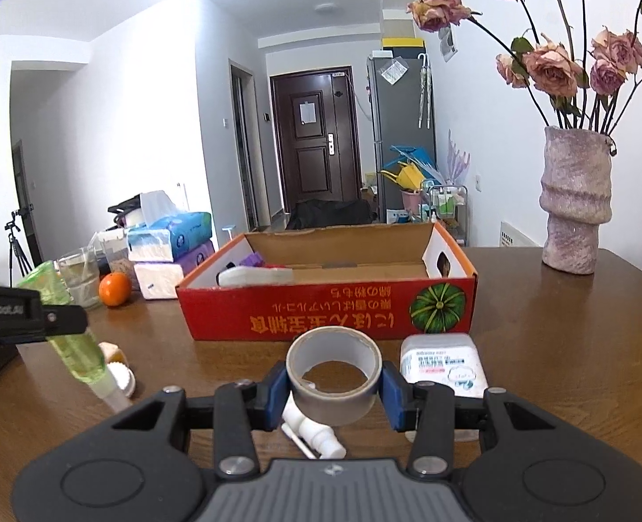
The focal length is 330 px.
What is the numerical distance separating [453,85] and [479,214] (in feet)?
3.17

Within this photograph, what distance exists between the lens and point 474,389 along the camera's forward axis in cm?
19.5

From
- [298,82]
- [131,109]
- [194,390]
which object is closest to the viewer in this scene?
[194,390]

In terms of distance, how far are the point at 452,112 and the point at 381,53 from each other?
104.8 cm

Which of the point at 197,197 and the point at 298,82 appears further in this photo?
the point at 298,82

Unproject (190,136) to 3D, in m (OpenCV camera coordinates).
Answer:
(-1.118, -1.083, 2.540)

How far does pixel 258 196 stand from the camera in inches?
157.50

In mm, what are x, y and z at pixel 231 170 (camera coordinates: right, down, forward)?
(-921, -941, 3227)

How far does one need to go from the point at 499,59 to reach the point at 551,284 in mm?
388

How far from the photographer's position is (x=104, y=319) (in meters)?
0.46

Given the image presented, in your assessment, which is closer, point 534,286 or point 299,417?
point 299,417

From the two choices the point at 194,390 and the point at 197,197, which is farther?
the point at 197,197

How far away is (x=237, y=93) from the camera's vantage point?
11.314ft

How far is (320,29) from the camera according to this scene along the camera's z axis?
3718 millimetres

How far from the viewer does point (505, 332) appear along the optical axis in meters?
0.32

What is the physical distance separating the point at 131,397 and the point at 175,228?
0.922 feet

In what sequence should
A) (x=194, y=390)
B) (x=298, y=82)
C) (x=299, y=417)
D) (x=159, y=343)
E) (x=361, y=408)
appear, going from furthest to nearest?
(x=298, y=82), (x=159, y=343), (x=194, y=390), (x=299, y=417), (x=361, y=408)

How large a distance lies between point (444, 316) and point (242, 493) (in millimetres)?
305

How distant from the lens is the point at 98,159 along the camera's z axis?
2.69 meters

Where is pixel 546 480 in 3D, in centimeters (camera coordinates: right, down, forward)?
(4.1, 3.9, 3.9)

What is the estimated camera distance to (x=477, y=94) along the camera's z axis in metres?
1.48

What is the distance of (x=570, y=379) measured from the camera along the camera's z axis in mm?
226
